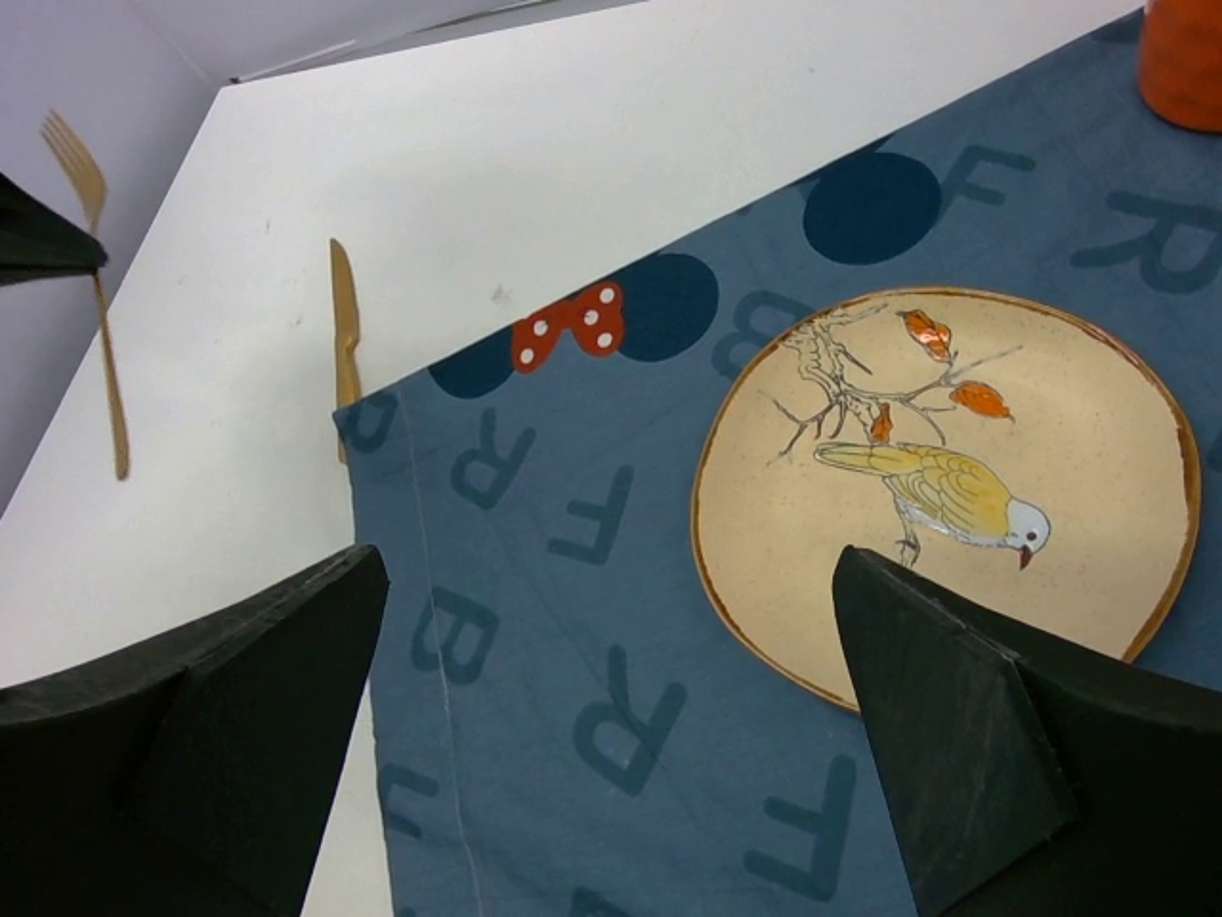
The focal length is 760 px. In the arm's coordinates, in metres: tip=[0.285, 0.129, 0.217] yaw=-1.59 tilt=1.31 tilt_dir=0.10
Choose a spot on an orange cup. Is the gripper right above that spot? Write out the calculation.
Orange cup: at (1180, 33)
Going straight down, the gripper lands at: (805, 686)
Error right in the picture ≈ 0.193 m
Error up in the picture ≈ 0.253 m
Picture right, in the arm's axes = (cos(yaw), sin(yaw)) = (cos(-1.59), sin(-1.59)) = (-0.019, -1.000)
Picture up, in the arm's axes = (-sin(yaw), cos(yaw)) = (1.000, -0.019)
Move = error right * picture right + error up * picture up = 0.193 * (-0.019, -1.000) + 0.253 * (1.000, -0.019) = (0.249, -0.198) m
Goal = tip + move = (0.285, 0.129) + (0.249, -0.198) = (0.534, -0.069) m
Length of the move = sqrt(0.249^2 + (-0.198)^2) = 0.318 m
Lined up (within 0.02 m)? 0.318 >= 0.02, so no
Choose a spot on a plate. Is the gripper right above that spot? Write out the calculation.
Plate: at (969, 434)
Going straight down, the gripper lands at: (805, 686)
Error right in the picture ≈ 0.081 m
Error up in the picture ≈ 0.105 m
Picture right, in the arm's axes = (cos(yaw), sin(yaw)) = (cos(-1.59), sin(-1.59)) = (-0.019, -1.000)
Picture up, in the arm's axes = (-sin(yaw), cos(yaw)) = (1.000, -0.019)
Move = error right * picture right + error up * picture up = 0.081 * (-0.019, -1.000) + 0.105 * (1.000, -0.019) = (0.103, -0.083) m
Goal = tip + move = (0.285, 0.129) + (0.103, -0.083) = (0.388, 0.046) m
Length of the move = sqrt(0.103^2 + (-0.083)^2) = 0.132 m
Lined up (within 0.02 m)? 0.132 >= 0.02, so no
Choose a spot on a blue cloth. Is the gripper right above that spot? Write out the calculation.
Blue cloth: at (592, 755)
Going straight down, the gripper lands at: (805, 686)
Error right in the picture ≈ -0.108 m
Error up in the picture ≈ -0.023 m
Picture right, in the arm's axes = (cos(yaw), sin(yaw)) = (cos(-1.59), sin(-1.59)) = (-0.019, -1.000)
Picture up, in the arm's axes = (-sin(yaw), cos(yaw)) = (1.000, -0.019)
Move = error right * picture right + error up * picture up = -0.108 * (-0.019, -1.000) + (-0.023) * (1.000, -0.019) = (-0.021, 0.108) m
Goal = tip + move = (0.285, 0.129) + (-0.021, 0.108) = (0.264, 0.237) m
Length of the move = sqrt((-0.021)^2 + 0.108^2) = 0.110 m
Lined up (within 0.02 m)? 0.110 >= 0.02, so no
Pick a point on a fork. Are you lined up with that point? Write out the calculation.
Fork: at (69, 151)
Going straight down, the gripper lands at: (805, 686)
Error right in the picture ≈ -0.336 m
Error up in the picture ≈ 0.283 m
Picture right, in the arm's axes = (cos(yaw), sin(yaw)) = (cos(-1.59), sin(-1.59)) = (-0.019, -1.000)
Picture up, in the arm's axes = (-sin(yaw), cos(yaw)) = (1.000, -0.019)
Move = error right * picture right + error up * picture up = -0.336 * (-0.019, -1.000) + 0.283 * (1.000, -0.019) = (0.289, 0.331) m
Goal = tip + move = (0.285, 0.129) + (0.289, 0.331) = (0.574, 0.460) m
Length of the move = sqrt(0.289^2 + 0.331^2) = 0.439 m
Lined up (within 0.02 m)? 0.439 >= 0.02, so no
